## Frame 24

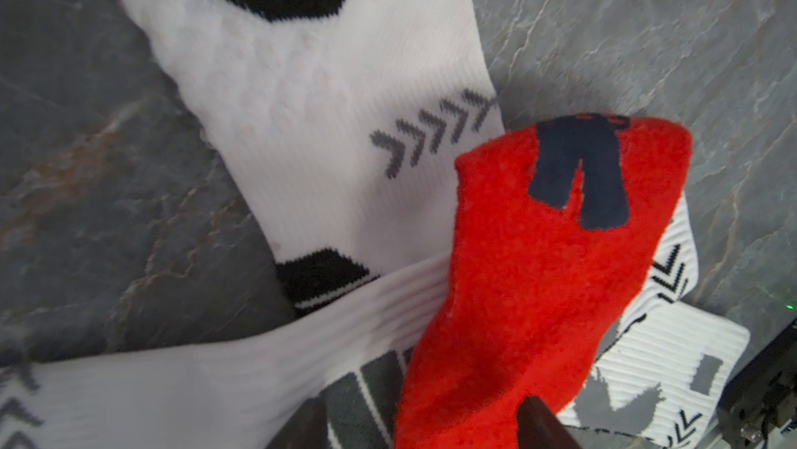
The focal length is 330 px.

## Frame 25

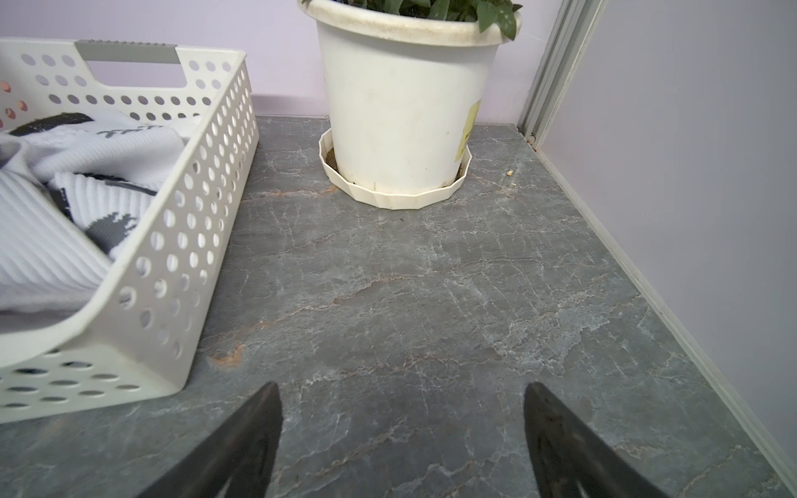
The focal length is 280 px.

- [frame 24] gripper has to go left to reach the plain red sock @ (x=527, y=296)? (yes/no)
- no
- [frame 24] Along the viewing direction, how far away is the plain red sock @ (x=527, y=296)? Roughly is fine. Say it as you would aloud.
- ten centimetres
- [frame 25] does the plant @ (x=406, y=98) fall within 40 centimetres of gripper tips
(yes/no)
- yes
